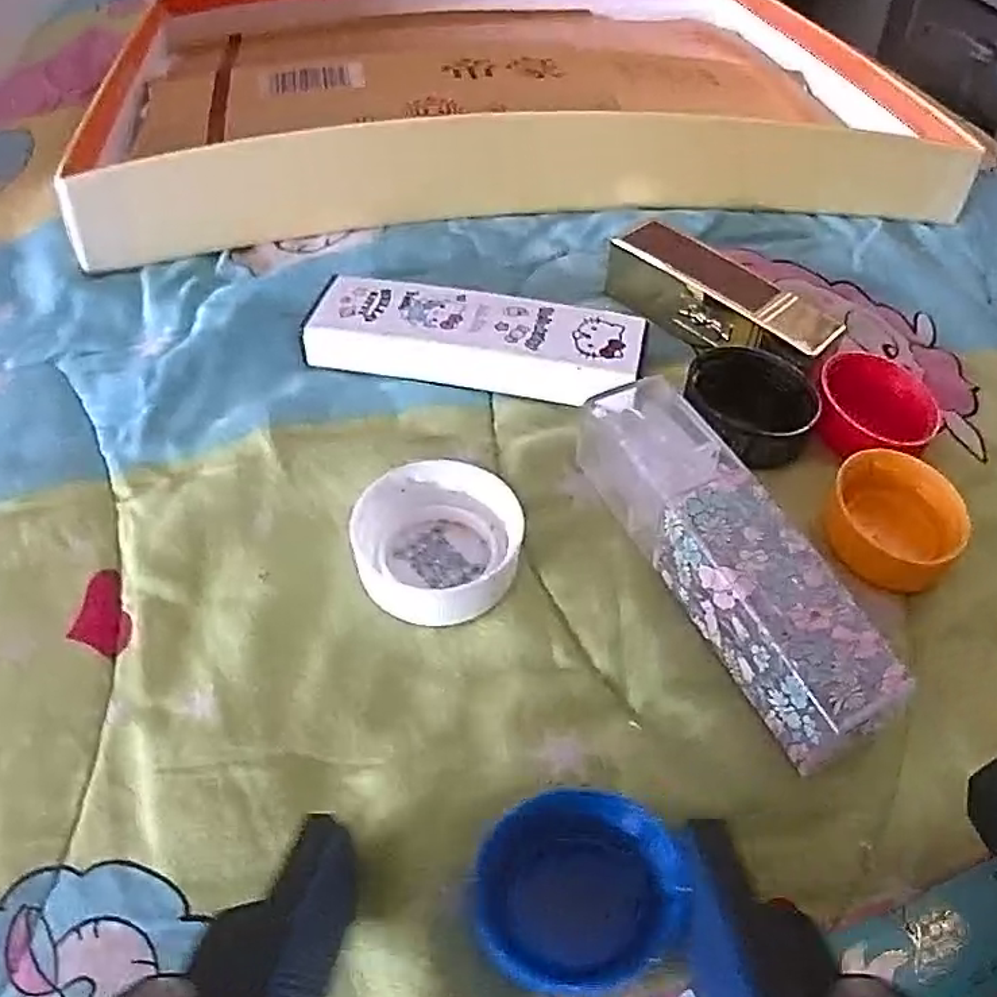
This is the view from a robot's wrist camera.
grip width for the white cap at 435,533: 3.1 centimetres.
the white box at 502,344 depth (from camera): 17.5 centimetres.
